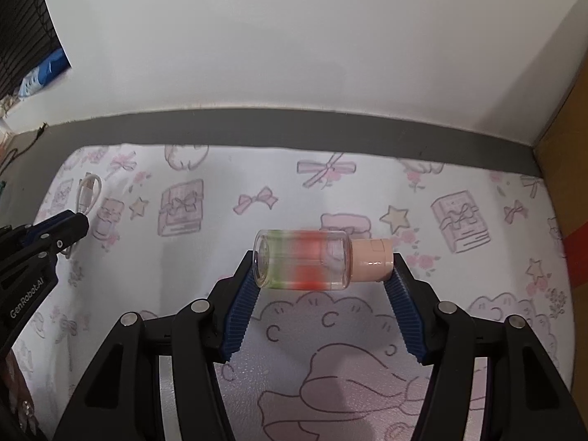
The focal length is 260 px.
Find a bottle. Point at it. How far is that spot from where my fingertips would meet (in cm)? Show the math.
Where the fingertips would meet: pixel (324, 262), depth ~ 12.9 cm
Bottle: pixel (289, 259), depth ~ 10.1 cm
Forward = object depth - fingertip depth = 10.1 - 12.9 = -2.8 cm
Right of the fingertips ~ -1.4 cm
Down from the fingertips ~ -0.9 cm
Distance = sqrt(forward**2 + right**2 + down**2) = sqrt((-2.8)**2 + (-1.4)**2 + (-0.9)**2) = 3.3 cm
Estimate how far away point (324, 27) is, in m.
0.147
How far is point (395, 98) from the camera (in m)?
0.189
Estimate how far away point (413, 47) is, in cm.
14.8
